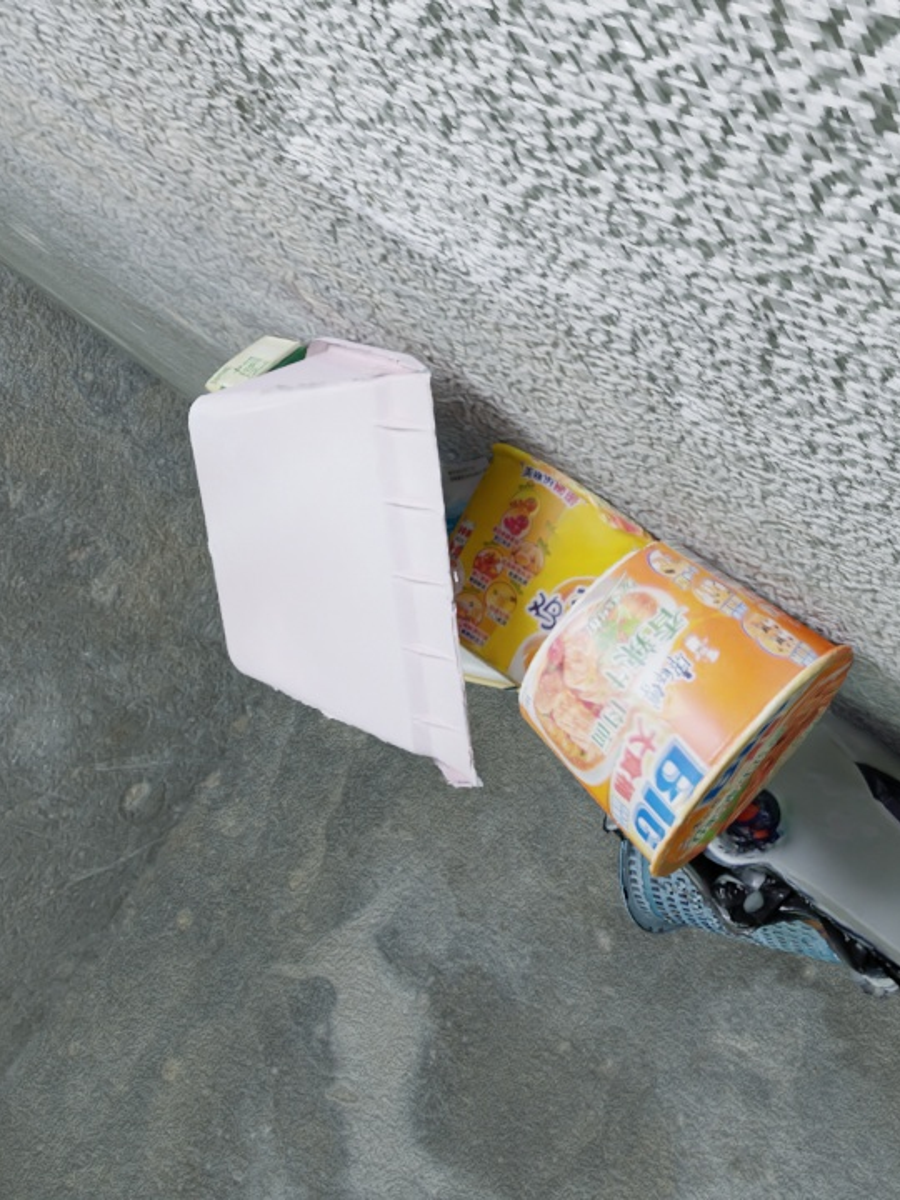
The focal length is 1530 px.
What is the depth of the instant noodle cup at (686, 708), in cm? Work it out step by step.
Endpoints: (836, 643), (651, 873)
Actual span ≈ 15.0 cm
Span in the image = √((836 - 651)² + (873 - 643)²) = 295 px
Distance from the camera = focal length × actual span / span in the image = 1530 × 15.0 / 295 = 77.8 cm
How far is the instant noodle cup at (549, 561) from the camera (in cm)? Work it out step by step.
Endpoints: (596, 495), (468, 680)
Actual span ≈ 12.9 cm
Span in the image = √((596 - 468)² + (680 - 495)²) = 225 px
Distance from the camera = focal length × actual span / span in the image = 1530 × 12.9 / 225 = 87.7 cm
